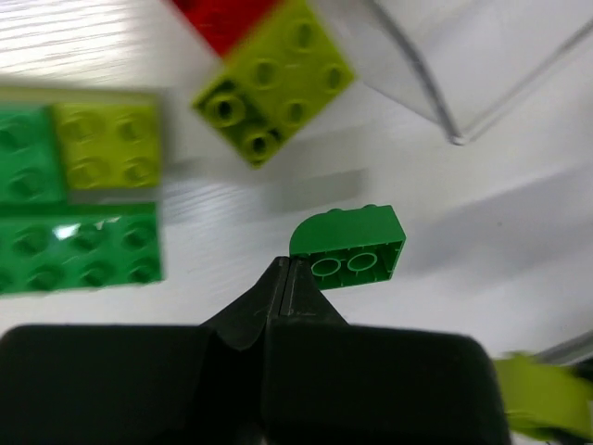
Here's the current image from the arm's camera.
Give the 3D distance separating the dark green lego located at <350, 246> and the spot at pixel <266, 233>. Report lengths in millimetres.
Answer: I'd say 59 millimetres.
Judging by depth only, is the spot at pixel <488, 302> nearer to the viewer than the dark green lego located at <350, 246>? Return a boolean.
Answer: False
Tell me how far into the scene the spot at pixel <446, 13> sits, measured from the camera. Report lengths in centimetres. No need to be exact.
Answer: 16 centimetres or so.
